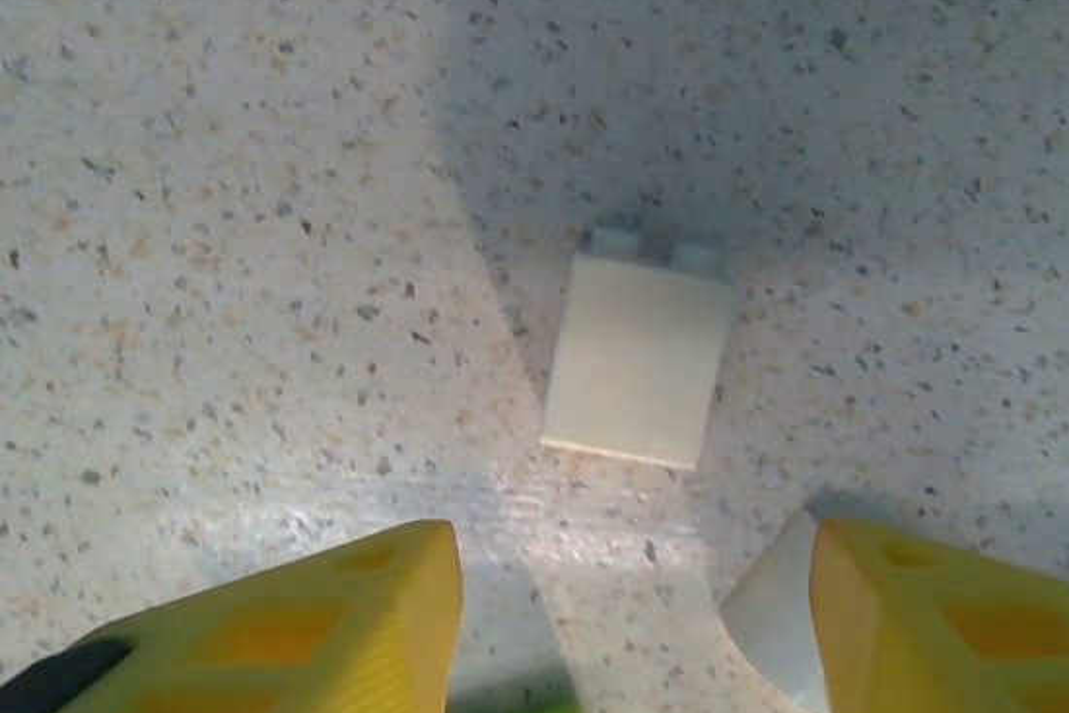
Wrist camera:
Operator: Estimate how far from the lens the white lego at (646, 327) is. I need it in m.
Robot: 0.144 m or so.
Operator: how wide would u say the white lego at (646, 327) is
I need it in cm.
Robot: I'd say 3.0 cm.
